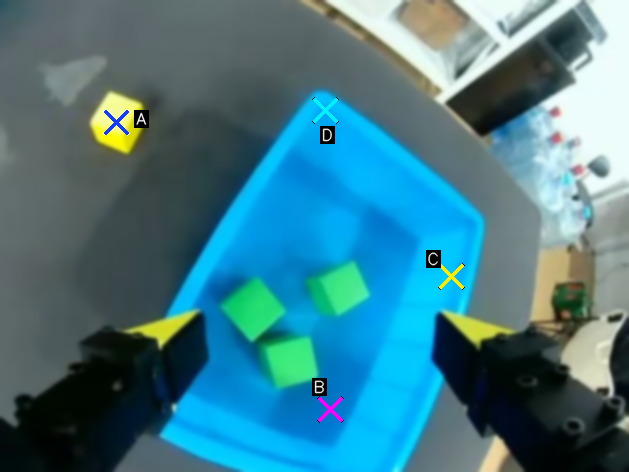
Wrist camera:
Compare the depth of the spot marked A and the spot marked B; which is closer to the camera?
spot marked A
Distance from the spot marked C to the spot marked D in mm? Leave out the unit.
154
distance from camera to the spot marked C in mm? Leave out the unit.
226
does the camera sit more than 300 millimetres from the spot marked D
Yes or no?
No.
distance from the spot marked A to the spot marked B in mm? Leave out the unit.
262
